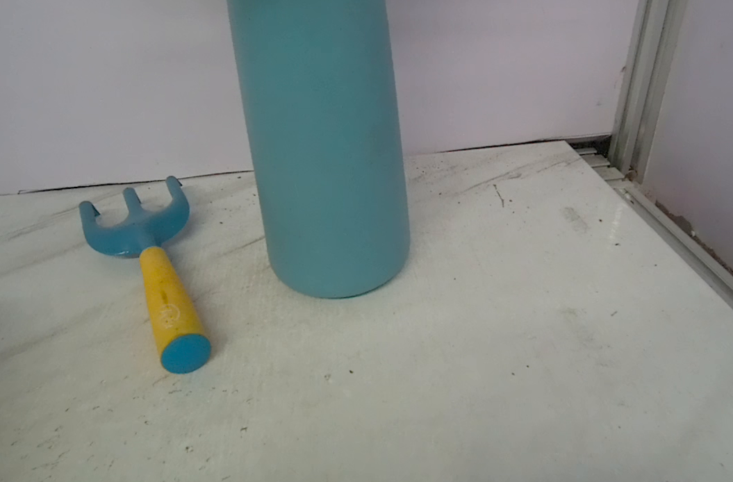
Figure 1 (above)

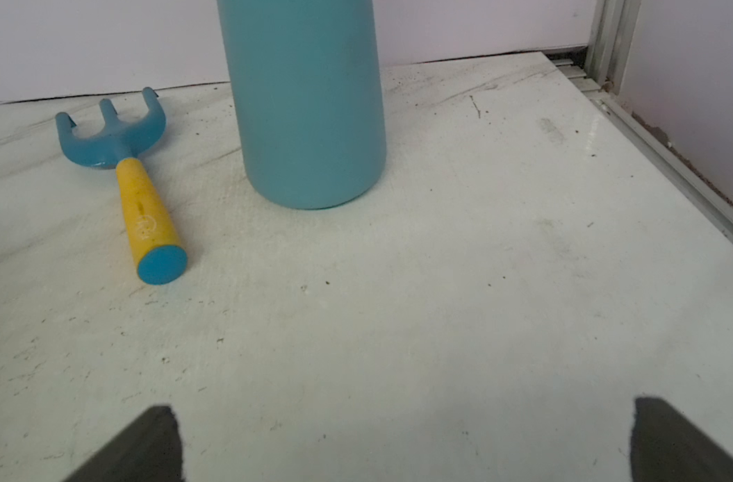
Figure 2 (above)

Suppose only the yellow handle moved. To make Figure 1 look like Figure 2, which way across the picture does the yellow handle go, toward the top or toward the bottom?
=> Toward the top.
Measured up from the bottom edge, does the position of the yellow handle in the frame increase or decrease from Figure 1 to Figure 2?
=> Increase.
